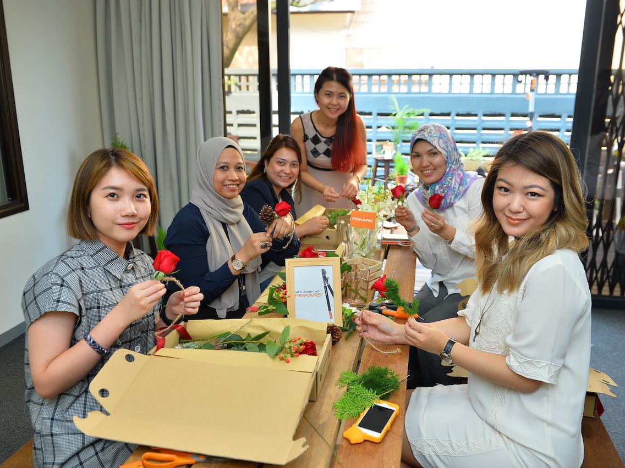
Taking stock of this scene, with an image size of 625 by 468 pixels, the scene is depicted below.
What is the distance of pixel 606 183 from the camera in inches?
140

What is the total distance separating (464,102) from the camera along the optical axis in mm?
7284

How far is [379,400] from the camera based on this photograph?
119 centimetres

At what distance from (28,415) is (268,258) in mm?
1389

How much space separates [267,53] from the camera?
3.86 m

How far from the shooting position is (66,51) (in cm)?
363

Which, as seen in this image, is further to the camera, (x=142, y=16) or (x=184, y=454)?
(x=142, y=16)

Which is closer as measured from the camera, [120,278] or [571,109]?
[120,278]

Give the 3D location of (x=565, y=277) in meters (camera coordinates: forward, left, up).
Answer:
(1.16, -0.62, -0.10)

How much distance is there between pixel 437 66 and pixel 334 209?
5860mm

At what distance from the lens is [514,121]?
714 cm

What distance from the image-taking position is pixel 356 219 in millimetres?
2071

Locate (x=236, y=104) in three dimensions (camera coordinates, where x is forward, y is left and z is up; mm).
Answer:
(4062, 633, 1091)

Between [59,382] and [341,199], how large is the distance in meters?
2.36

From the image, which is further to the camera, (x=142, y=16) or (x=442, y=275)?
(x=142, y=16)

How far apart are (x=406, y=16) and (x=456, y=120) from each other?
84.1 inches

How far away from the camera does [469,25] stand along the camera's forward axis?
782cm

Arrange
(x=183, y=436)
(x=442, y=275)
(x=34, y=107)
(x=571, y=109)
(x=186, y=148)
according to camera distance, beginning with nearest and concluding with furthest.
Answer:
(x=183, y=436), (x=442, y=275), (x=34, y=107), (x=186, y=148), (x=571, y=109)

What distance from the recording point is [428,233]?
2432 mm

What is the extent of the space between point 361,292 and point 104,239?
939 millimetres

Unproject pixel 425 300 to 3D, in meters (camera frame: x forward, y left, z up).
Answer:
(2.45, -0.57, -0.34)

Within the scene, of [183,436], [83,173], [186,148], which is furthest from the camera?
[186,148]

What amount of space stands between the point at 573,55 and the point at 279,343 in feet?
24.7
